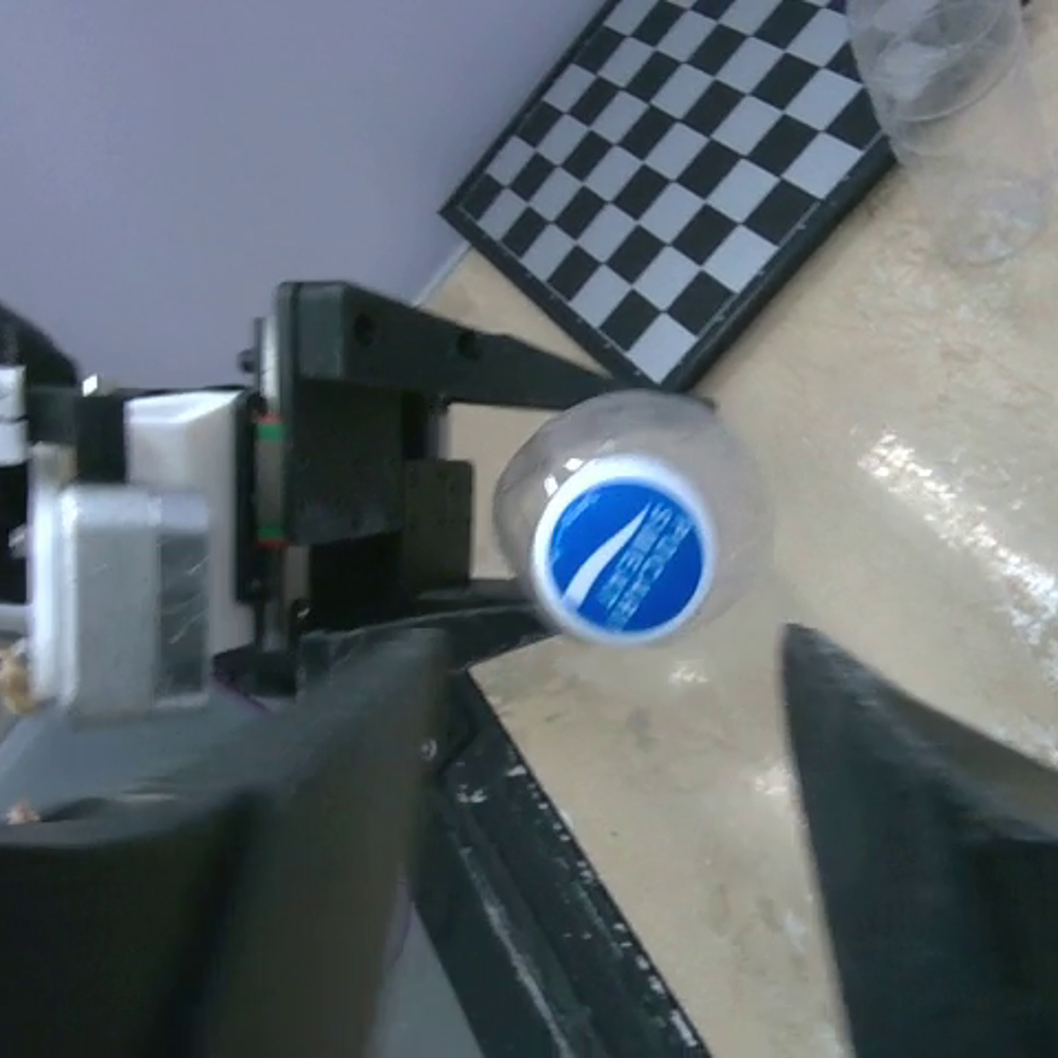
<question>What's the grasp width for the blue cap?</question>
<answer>Somewhere near 28 mm.</answer>
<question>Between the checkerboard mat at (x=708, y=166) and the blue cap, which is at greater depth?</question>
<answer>The checkerboard mat is farther.</answer>
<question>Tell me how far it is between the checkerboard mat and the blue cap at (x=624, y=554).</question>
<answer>roughly 499 mm</answer>
